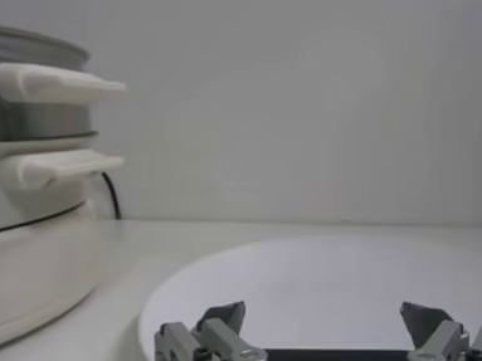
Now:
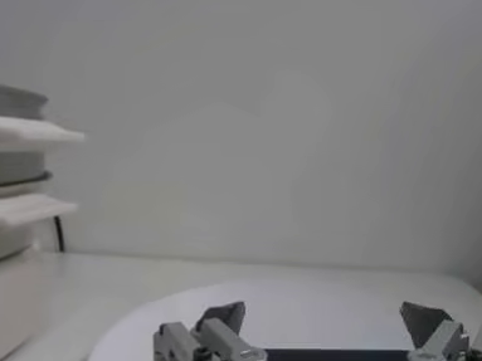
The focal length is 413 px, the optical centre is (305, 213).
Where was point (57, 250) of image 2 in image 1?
[113, 215]
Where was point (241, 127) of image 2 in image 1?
[286, 80]
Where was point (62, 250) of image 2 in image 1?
[118, 215]
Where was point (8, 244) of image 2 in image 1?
[63, 200]
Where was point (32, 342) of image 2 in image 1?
[93, 298]
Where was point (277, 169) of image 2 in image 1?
[326, 122]
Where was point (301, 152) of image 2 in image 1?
[350, 103]
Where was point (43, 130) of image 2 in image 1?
[83, 78]
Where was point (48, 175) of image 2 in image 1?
[94, 133]
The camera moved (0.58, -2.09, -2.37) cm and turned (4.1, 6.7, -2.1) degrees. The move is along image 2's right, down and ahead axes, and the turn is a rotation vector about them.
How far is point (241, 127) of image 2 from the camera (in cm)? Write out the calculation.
Same point in image 1: (286, 80)
Lens distortion: small
With the camera's turn undone = (286, 80) rotated by (-4.1, -6.7, 2.1) degrees = (242, 109)
Parallax in y = 109 - 127 = -18 px
Pixels from centre = 109 - 213 = -104 px
Depth = (focal length · move down - pixels from centre · move ahead) / parallax = (413 · (-2.09) - (-104) · (-2.37)) / (-18) = (-863.17 - 246.48) / (-18) = -1109.65 / (-18) = 61.6 cm
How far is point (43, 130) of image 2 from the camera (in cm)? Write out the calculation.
Same point in image 1: (83, 78)
Lens distortion: small
With the camera's turn undone = (83, 78) rotated by (-4.1, -6.7, 2.1) degrees = (27, 92)
Parallax in y = 92 - 130 = -38 px
Pixels from centre = 92 - 213 = -121 px
Depth = (focal length · move down - pixels from centre · move ahead) / parallax = (413 · (-2.09) - (-121) · (-2.37)) / (-38) = (-863.17 - 286.77) / (-38) = -1149.94 / (-38) = 30.3 cm
